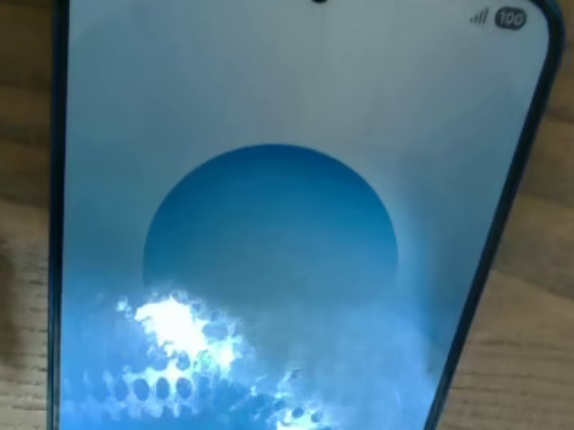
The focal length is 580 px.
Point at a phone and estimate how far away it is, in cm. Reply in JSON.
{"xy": [301, 93], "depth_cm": 9.1}
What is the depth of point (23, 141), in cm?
9.9
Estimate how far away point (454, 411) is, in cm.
12.3
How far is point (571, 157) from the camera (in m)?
0.10
